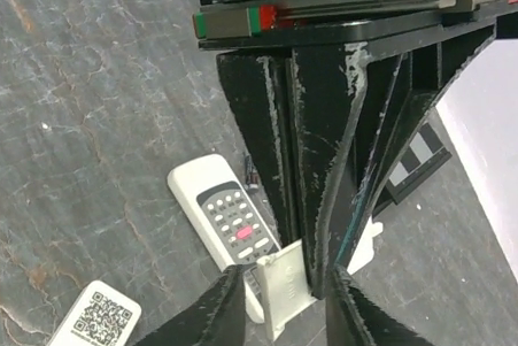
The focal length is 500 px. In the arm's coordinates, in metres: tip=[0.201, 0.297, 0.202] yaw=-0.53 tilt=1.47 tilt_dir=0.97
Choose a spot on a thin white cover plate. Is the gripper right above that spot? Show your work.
Thin white cover plate: pixel (281, 284)
Spot straight below the gripper: (280, 276)
Error right in the picture ≈ 0.004 m
Error up in the picture ≈ 0.000 m
Picture right, in the arm's axes = (cos(yaw), sin(yaw)) = (cos(-0.53), sin(-0.53)) = (0.863, -0.506)
Picture up, in the arm's axes = (-sin(yaw), cos(yaw)) = (0.506, 0.863)
Move = error right × picture right + error up × picture up = 0.004 × (0.863, -0.506) + 0.000 × (0.506, 0.863) = (0.003, -0.002) m
Target = tip + move = (0.201, 0.297) + (0.003, -0.002) = (0.204, 0.295) m
Distance to move = √(0.003² + (-0.002)²) = 0.004 m
Lined up (within 0.02 m)? 0.004 < 0.02, so yes
